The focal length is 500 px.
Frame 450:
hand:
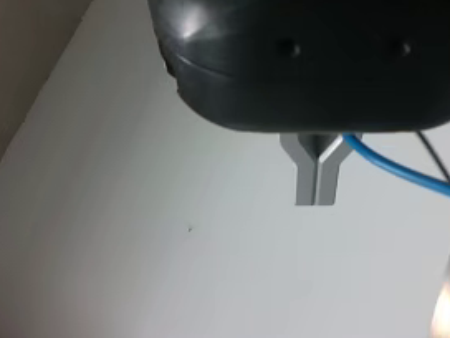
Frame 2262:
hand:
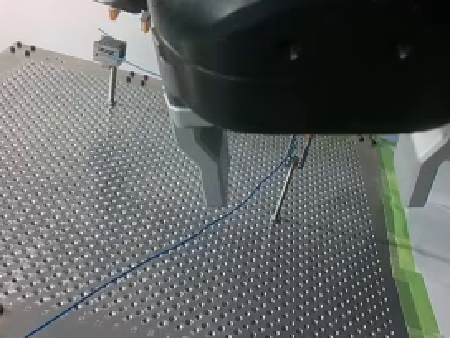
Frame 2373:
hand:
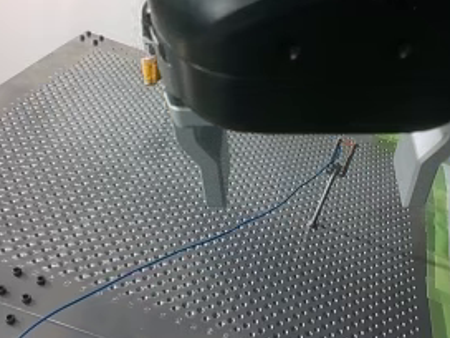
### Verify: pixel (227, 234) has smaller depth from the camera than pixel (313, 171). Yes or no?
Yes.

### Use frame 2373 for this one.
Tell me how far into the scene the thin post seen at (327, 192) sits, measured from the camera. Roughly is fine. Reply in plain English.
The estimated depth of the thin post seen at (327, 192) from the camera is 0.8 m.

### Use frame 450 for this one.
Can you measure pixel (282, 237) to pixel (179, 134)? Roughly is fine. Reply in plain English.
A straight line from pixel (282, 237) to pixel (179, 134) would be 0.6 m long.

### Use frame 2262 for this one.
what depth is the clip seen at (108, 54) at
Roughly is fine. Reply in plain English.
Along the camera's viewing axis, the clip seen at (108, 54) is 0.9 m out.

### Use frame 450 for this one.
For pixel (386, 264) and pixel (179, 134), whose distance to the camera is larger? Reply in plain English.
Checking pixel (386, 264) against pixel (179, 134), the farther from the camera turns out to be pixel (179, 134).

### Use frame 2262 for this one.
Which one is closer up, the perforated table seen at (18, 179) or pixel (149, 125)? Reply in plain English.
In the depth comparison of the perforated table seen at (18, 179) and pixel (149, 125), the closer one is the perforated table seen at (18, 179).

